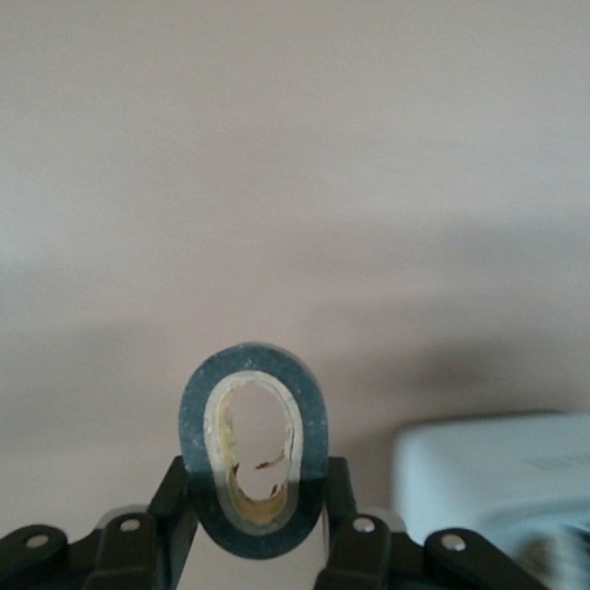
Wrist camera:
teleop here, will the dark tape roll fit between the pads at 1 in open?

no

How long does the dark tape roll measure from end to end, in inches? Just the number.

2.5

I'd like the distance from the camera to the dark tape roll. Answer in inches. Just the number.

5.8

